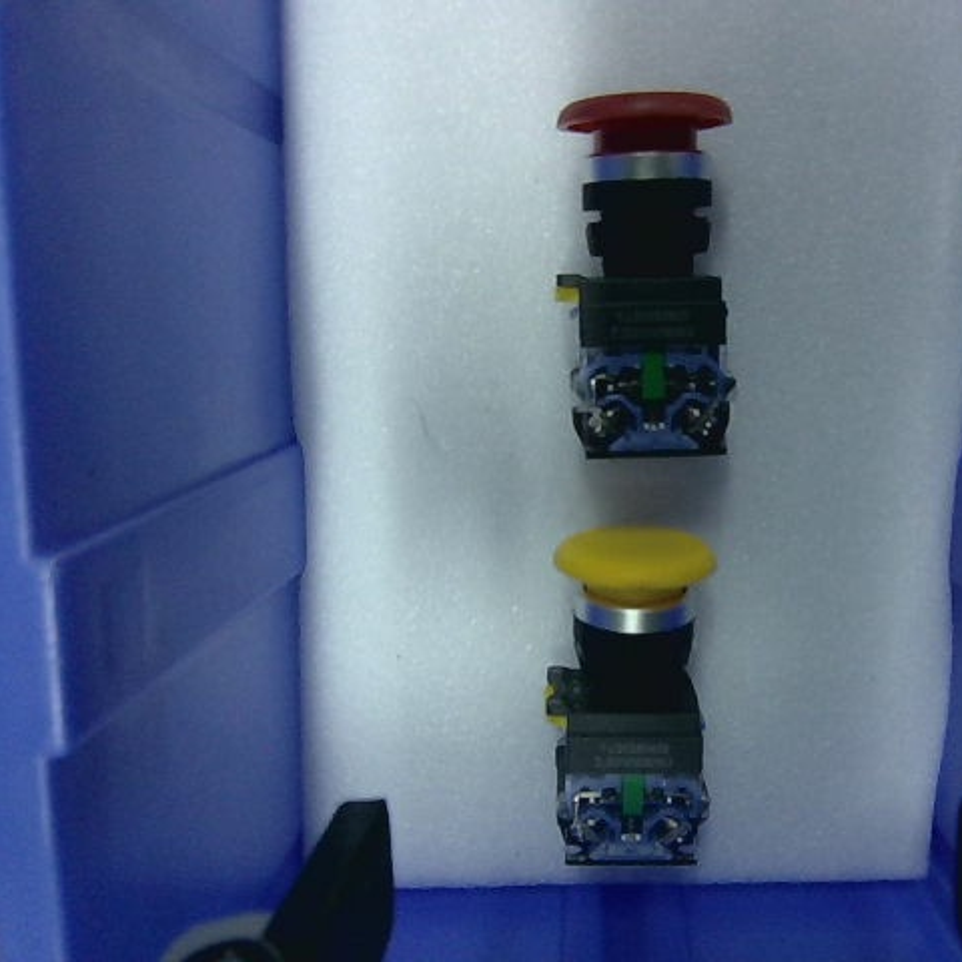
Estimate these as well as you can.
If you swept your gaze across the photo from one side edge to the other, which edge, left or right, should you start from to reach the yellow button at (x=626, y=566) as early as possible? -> Right
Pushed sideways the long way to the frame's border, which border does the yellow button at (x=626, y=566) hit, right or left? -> Left
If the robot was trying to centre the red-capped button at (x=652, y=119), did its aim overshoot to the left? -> Yes
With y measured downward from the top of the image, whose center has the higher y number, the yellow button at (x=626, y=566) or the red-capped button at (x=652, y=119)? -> The yellow button
